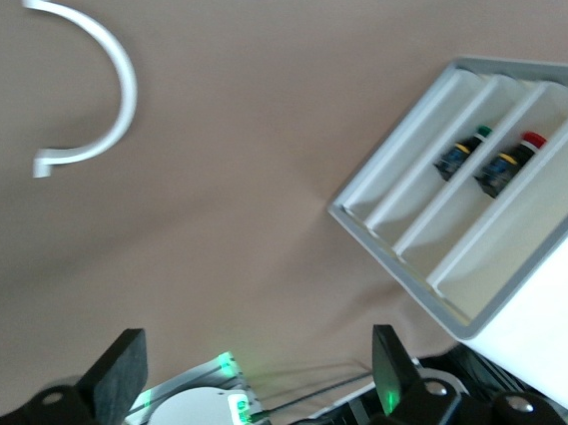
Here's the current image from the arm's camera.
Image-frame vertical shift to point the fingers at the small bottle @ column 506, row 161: up
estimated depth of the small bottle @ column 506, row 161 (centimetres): 41
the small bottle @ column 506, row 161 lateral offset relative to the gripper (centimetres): 25 to the right
